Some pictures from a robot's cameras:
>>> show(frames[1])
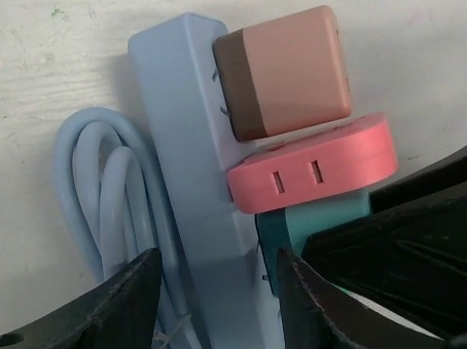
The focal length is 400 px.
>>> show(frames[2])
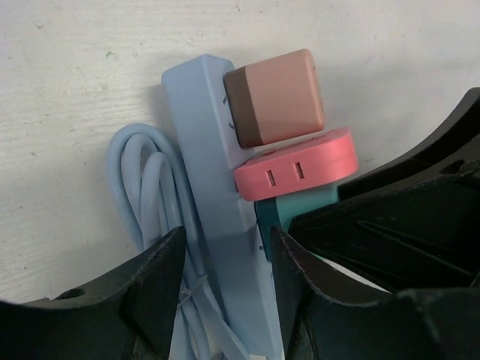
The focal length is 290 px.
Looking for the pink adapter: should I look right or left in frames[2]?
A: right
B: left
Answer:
A
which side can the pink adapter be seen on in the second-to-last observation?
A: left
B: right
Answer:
B
